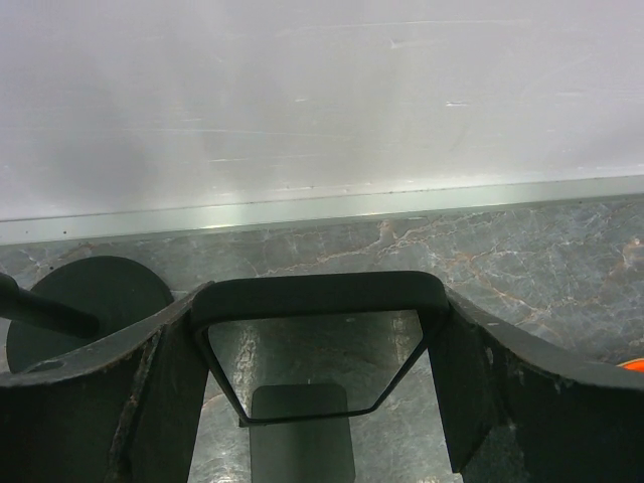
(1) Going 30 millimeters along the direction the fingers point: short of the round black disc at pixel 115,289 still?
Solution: yes
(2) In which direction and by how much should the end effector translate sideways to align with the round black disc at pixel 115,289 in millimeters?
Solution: Around 155 millimeters left.
